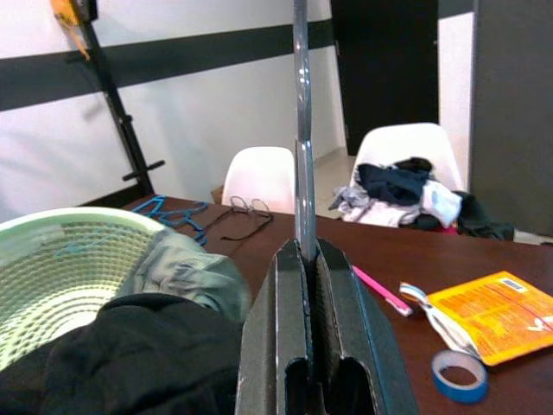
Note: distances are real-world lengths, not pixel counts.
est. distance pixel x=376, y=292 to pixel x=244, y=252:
10.9 in
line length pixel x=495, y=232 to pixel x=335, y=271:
42.0 in
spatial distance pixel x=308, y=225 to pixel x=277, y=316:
1.3 in
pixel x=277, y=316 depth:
2.9 in
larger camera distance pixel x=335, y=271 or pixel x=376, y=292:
Pixel x=376, y=292
